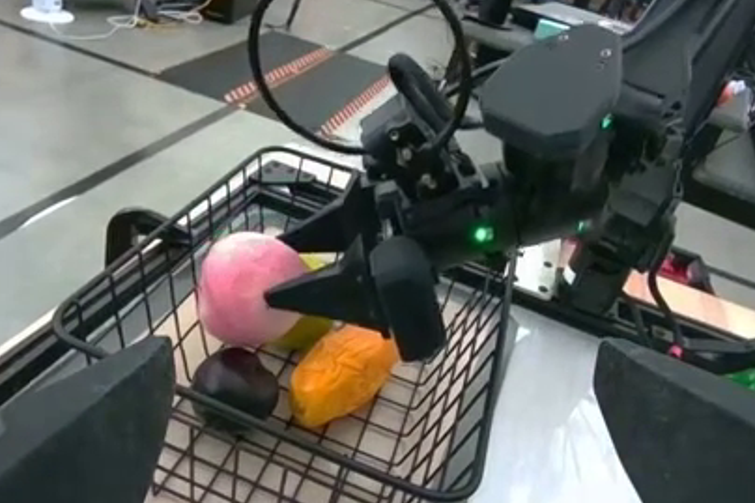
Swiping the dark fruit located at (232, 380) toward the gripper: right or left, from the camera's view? Right.
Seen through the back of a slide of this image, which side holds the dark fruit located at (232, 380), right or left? Right.
